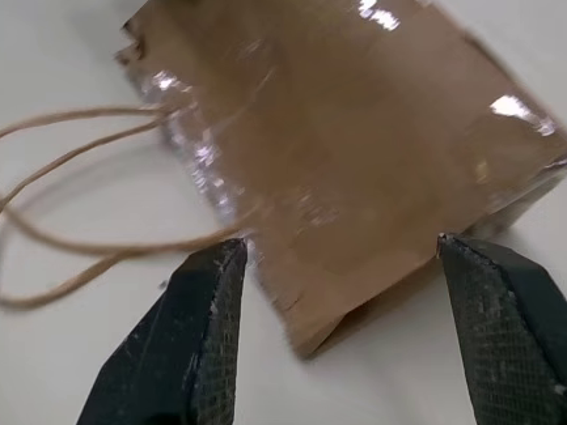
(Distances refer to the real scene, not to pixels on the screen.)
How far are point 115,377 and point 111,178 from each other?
0.198m

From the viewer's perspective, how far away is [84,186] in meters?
0.243

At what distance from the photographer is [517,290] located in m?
0.072

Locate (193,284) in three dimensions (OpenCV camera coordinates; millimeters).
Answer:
(-13, 11, 77)

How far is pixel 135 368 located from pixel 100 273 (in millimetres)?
165

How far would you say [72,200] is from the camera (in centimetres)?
23.8

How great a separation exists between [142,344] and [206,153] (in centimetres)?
18.8

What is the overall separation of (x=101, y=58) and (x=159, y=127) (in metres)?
0.068

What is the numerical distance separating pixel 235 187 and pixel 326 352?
8.5cm

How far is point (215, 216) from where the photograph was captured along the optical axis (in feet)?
0.792

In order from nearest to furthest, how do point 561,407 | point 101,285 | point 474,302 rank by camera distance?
point 561,407
point 474,302
point 101,285

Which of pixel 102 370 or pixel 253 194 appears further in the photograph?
pixel 253 194

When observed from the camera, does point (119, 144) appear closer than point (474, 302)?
No

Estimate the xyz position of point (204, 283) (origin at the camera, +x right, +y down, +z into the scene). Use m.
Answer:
(-0.012, 0.010, 0.076)

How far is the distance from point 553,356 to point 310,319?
13.7 cm

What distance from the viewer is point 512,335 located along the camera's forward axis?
70 mm

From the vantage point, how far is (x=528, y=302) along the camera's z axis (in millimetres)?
70

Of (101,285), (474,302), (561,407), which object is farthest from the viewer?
(101,285)

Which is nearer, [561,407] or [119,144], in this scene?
[561,407]

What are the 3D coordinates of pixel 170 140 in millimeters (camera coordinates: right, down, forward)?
(-58, -37, 267)

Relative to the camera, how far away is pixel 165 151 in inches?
10.34

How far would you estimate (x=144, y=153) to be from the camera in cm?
26.0

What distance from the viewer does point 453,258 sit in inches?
3.77
